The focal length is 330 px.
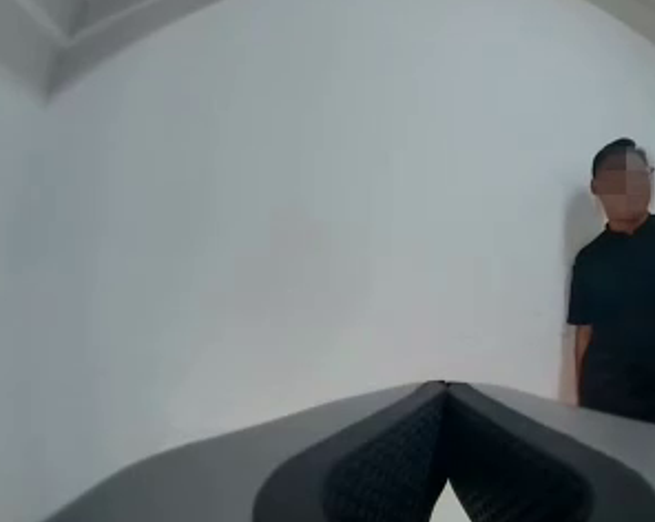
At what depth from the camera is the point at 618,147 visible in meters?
0.778

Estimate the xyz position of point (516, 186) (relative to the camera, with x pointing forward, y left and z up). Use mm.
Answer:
(942, -603, 239)

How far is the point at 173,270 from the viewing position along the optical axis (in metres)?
0.876

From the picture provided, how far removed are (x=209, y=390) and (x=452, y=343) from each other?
676mm

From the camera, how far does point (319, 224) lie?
2.954 ft

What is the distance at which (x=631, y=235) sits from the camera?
2.444 feet

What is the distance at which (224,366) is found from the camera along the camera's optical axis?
0.891 m

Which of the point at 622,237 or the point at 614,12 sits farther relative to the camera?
the point at 614,12

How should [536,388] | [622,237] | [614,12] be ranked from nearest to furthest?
[622,237]
[536,388]
[614,12]

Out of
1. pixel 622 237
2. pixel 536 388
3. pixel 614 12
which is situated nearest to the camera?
pixel 622 237

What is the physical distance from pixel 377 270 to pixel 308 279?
0.183 metres

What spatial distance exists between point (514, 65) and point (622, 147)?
0.495m

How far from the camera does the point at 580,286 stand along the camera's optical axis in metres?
0.904

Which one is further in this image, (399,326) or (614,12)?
(614,12)

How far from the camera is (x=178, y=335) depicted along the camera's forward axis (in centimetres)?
88.0

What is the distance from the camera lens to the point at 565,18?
0.943 metres

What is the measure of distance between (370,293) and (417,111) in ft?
1.810

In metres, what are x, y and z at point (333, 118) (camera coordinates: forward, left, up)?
(0.893, 0.000, 0.391)

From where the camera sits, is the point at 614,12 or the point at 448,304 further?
the point at 614,12

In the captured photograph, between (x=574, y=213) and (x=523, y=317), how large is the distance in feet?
1.447

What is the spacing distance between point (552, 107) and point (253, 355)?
1.279m

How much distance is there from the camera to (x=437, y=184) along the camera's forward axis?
921mm

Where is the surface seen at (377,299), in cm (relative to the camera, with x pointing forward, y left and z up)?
(91.6, -13.2, -10.7)
